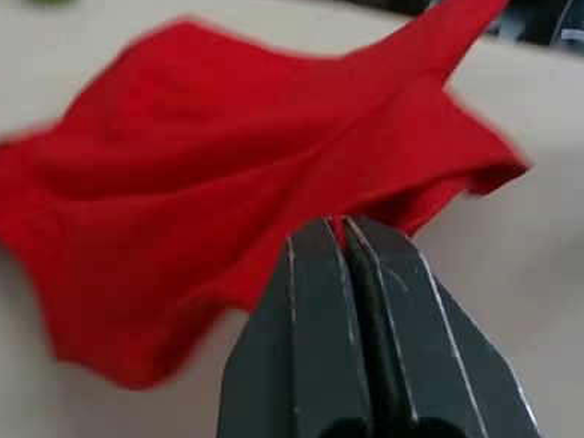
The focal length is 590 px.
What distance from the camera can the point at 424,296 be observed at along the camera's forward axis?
0.234 ft

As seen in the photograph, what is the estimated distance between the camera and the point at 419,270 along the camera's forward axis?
75 millimetres

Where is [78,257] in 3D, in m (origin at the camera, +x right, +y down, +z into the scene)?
(-0.103, 0.018, 0.284)

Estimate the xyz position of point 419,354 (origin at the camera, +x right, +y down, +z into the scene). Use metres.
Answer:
(0.014, 0.014, 0.064)

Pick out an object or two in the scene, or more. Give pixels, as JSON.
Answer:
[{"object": "red cloth", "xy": [215, 173]}]

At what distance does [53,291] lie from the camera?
0.941ft

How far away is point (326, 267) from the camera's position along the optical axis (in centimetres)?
7.6

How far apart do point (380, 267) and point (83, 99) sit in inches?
16.34

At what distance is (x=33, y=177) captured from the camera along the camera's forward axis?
35.2 cm

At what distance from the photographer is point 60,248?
0.969ft

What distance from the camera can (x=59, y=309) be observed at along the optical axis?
283mm

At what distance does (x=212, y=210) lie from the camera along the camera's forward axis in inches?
10.72
